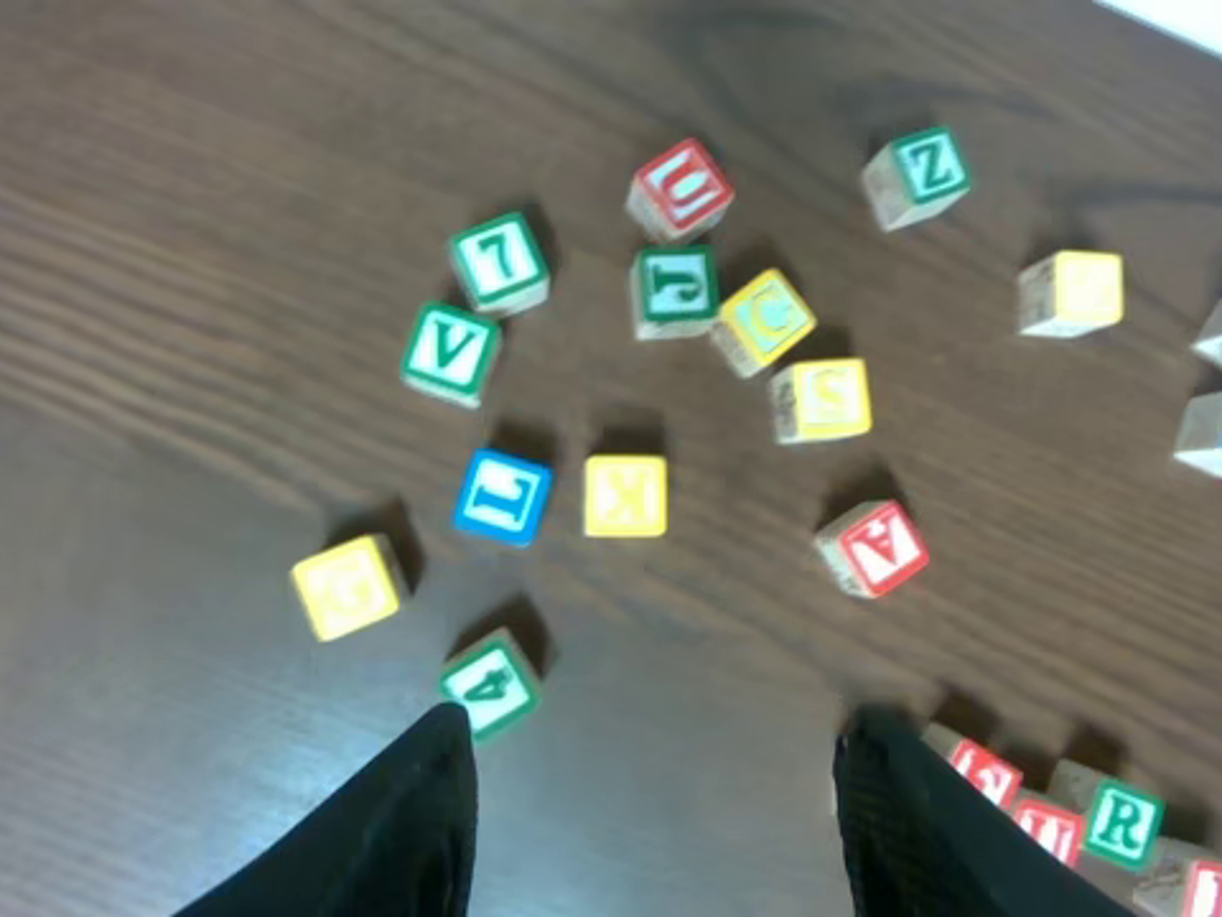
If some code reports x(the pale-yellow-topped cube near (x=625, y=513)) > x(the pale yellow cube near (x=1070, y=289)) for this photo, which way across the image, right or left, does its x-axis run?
left
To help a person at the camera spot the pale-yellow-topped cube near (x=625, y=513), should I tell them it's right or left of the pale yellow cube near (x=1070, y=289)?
left
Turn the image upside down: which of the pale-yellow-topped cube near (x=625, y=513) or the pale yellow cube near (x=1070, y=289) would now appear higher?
the pale-yellow-topped cube
